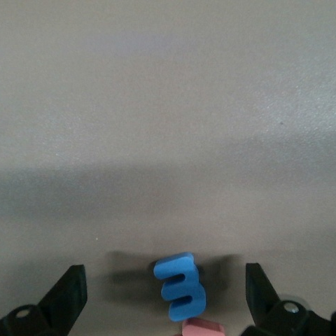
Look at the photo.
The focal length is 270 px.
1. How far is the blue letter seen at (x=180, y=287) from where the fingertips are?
14 millimetres from the fingertips.
